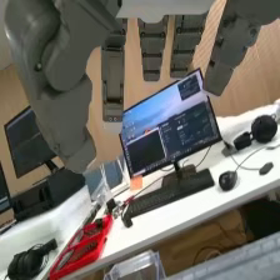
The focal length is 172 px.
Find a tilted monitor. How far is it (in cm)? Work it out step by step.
Location: (168, 128)
Edges: (122, 144), (210, 104)
Size in pixels = √((210 - 122)² + (144 - 104)²) = 97 px
Actual size ≈ 52.7 cm
Depth = focal length × actual size / size in pixels = 172 × 52.7 / 97 = 93.4 cm
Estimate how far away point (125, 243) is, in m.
0.65
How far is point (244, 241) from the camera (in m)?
1.39
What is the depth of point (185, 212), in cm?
65.0
